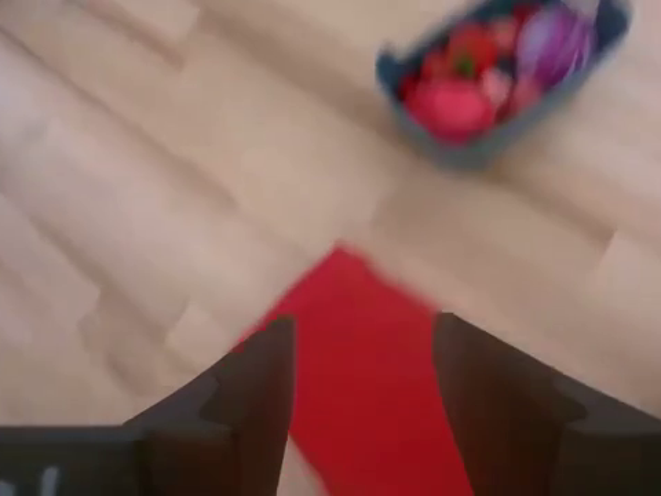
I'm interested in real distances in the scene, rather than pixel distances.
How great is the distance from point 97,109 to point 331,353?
13.60 inches

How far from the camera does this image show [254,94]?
40.9cm

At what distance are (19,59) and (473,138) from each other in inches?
19.54

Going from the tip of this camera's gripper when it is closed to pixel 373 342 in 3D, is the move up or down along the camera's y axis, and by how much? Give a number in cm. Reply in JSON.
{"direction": "down", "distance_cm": 4.8}

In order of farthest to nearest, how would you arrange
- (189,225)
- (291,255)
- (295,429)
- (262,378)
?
1. (189,225)
2. (291,255)
3. (295,429)
4. (262,378)

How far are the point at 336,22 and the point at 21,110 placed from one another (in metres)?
0.35

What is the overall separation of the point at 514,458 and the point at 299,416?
26.6 cm

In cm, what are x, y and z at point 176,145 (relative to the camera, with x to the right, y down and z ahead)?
(-14.4, -9.6, 41.7)

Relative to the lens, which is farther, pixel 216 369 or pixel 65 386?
pixel 65 386

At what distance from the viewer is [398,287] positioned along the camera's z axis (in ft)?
1.11

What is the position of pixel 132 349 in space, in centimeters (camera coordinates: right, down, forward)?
(-17.0, 8.7, 38.2)

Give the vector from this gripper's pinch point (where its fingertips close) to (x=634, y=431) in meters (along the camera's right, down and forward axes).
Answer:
(0.024, 0.001, -0.059)

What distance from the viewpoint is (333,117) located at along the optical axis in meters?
0.39

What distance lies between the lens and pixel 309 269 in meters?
0.36

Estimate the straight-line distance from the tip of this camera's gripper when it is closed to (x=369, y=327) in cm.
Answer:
21.6

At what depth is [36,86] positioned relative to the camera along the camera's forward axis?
18.78 inches

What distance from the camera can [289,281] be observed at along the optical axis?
36.2 cm

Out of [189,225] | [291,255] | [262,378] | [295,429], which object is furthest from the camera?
[189,225]

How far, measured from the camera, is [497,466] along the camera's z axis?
0.08 meters

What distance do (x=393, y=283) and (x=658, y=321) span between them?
17.8 cm

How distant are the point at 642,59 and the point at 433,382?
0.29 meters

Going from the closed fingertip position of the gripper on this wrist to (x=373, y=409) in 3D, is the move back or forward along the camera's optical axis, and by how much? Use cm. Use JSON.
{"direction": "forward", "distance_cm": 19.9}

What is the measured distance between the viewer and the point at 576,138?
33.3 cm

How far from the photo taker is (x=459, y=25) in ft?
1.12

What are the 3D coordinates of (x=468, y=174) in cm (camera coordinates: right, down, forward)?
(10.7, -5.7, 34.6)

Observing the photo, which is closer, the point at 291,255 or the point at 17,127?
the point at 291,255
